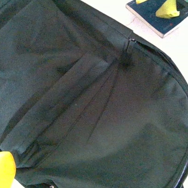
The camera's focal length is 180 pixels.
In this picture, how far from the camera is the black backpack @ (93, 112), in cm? Roughly 29.2 centimeters from the viewpoint.
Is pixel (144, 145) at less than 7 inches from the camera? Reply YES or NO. NO
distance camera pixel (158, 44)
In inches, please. Looks like 16.2 inches.
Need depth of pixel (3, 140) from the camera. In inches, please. Around 10.1 inches.
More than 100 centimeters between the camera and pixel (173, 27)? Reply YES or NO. NO
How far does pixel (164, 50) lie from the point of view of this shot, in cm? I'd estimate 40.4 centimeters.
